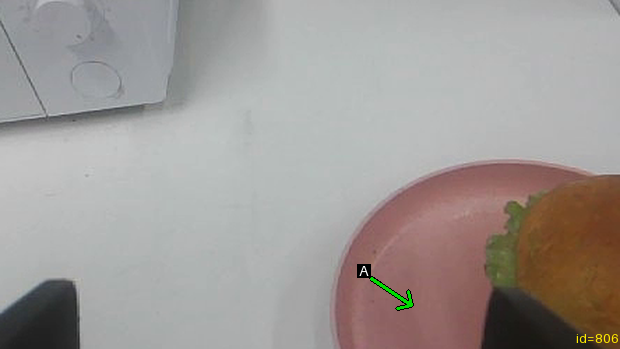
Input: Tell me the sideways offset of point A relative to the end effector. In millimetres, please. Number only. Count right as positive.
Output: +74
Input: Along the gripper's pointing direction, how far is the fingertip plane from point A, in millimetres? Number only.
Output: 230
